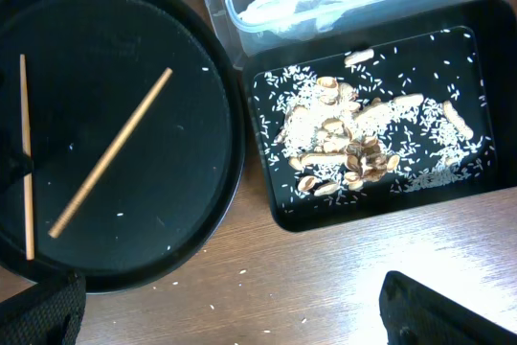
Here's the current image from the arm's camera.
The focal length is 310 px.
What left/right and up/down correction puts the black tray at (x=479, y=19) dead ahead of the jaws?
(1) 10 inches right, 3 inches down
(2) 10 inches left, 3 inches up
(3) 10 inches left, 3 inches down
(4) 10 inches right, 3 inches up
(4)
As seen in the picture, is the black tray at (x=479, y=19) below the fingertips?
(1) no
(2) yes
(1)
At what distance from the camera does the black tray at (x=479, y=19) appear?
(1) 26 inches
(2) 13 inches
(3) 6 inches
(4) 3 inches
(2)
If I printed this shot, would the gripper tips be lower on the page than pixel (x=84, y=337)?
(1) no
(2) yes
(1)
